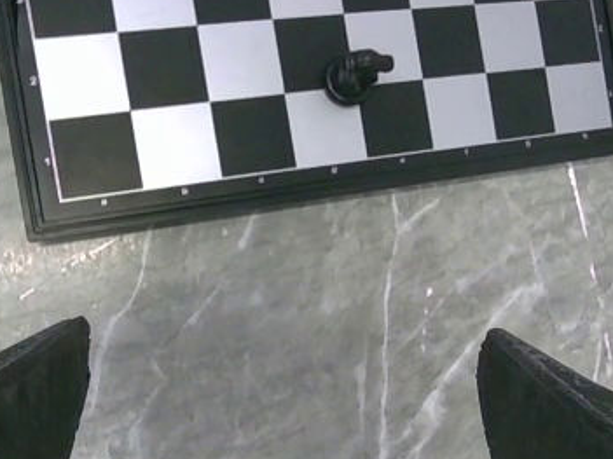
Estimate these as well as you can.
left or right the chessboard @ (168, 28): left
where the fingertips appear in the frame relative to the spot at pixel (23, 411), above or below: above
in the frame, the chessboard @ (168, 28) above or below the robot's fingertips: above
